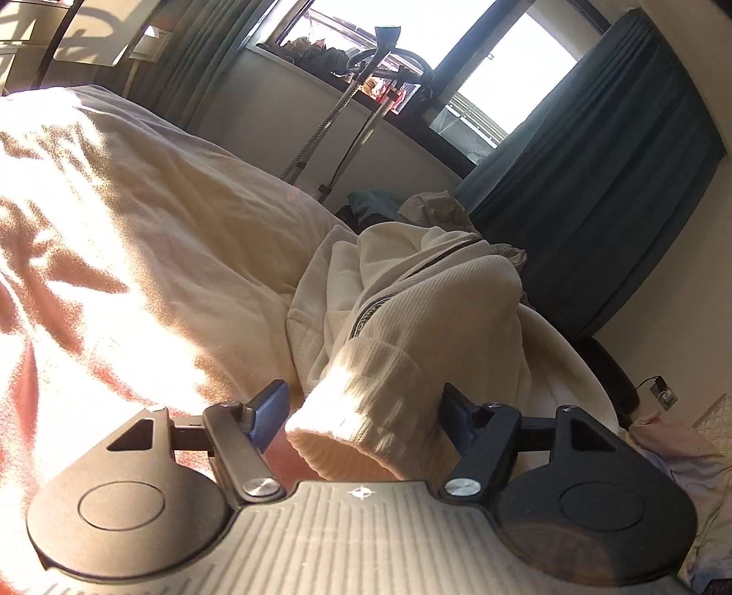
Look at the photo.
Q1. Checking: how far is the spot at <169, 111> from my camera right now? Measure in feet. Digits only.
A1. 4

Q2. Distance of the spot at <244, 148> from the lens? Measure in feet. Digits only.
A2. 5

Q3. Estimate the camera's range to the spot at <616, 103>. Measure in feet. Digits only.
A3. 4

